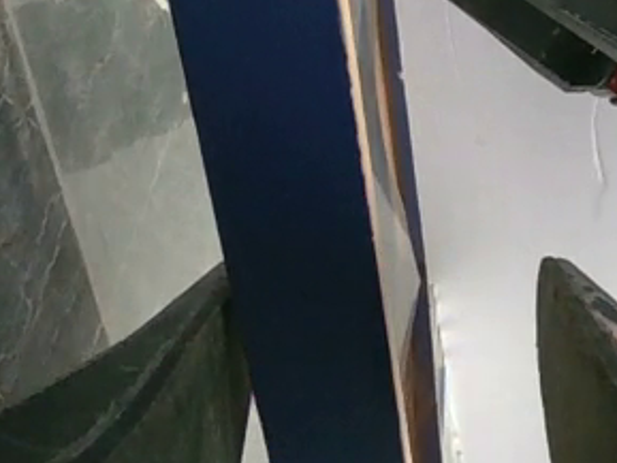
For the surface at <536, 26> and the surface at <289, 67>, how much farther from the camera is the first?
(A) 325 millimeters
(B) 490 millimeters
A
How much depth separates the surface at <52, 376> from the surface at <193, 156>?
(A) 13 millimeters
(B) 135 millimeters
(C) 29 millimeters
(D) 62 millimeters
D
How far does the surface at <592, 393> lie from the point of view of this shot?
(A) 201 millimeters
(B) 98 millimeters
B
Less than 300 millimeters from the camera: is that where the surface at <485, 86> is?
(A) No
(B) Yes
A
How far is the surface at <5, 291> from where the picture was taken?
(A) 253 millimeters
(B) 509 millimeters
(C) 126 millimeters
C
